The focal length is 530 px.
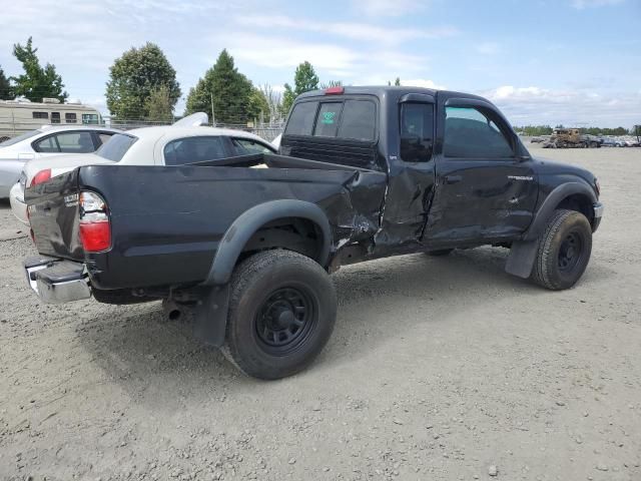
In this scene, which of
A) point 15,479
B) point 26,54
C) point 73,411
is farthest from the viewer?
point 26,54

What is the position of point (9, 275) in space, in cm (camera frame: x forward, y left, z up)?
(563, 329, -37)

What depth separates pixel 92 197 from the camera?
9.27ft

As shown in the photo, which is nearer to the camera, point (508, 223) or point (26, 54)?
point (508, 223)

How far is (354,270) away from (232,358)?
9.89ft

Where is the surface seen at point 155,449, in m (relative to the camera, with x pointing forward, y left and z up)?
(2.80, 0.87, -1.10)

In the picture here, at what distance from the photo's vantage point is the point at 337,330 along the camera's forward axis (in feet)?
14.4

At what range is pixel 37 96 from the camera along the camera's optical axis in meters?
36.8

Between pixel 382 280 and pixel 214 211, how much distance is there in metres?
3.00

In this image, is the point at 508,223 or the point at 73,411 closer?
the point at 73,411

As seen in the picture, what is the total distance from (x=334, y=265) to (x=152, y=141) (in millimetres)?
3377

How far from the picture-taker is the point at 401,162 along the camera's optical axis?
4.18 meters

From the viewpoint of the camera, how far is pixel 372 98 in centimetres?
438

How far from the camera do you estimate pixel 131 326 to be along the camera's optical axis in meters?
4.34

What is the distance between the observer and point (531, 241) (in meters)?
5.33

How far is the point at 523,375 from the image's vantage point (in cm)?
365

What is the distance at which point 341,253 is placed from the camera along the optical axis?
4.11m

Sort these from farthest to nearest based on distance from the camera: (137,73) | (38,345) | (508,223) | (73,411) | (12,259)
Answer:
(137,73), (12,259), (508,223), (38,345), (73,411)

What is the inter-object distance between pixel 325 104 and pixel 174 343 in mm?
2509

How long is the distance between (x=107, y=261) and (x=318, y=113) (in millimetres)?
2754

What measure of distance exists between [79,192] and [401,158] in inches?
94.0

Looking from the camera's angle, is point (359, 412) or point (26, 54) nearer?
point (359, 412)

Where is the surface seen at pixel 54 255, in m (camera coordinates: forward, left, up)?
(3.49, 1.74, -0.10)
